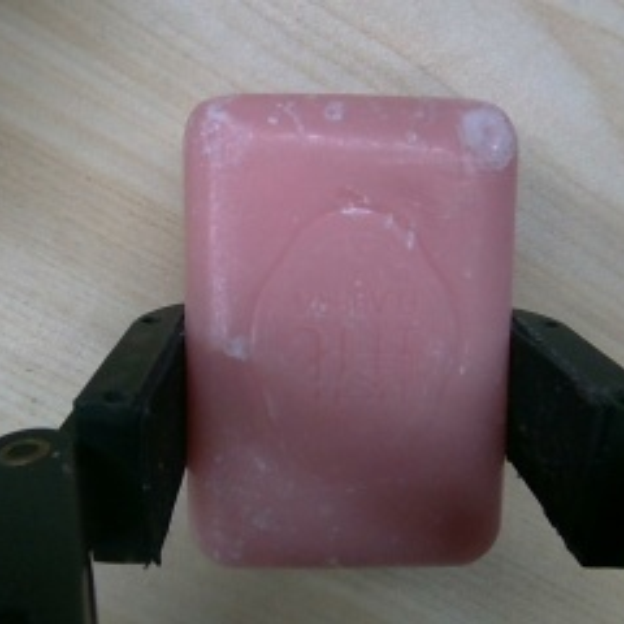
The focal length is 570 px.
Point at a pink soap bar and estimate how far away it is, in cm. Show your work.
Location: (352, 188)
Endpoints: (349, 97), (349, 565)
Apparent size = 565 - 97 = 468 px
Real size: about 6.6 cm
Depth = focal length * real size / apparent size = 570 * 6.6 / 468 = 8.0 cm
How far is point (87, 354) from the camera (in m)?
0.116
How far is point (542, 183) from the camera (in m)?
0.115
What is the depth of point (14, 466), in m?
0.063
